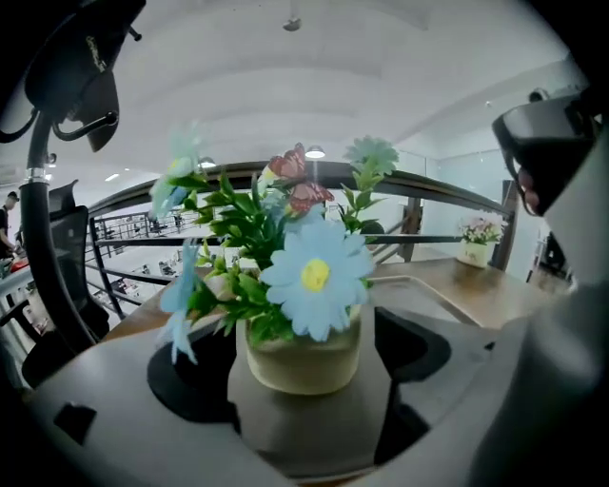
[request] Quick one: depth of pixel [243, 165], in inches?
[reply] 14.5 inches.
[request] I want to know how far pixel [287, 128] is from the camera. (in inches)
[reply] 131.8 inches.
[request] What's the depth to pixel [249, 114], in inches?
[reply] 113.5 inches.
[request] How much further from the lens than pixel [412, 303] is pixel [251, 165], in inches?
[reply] 7.2 inches.
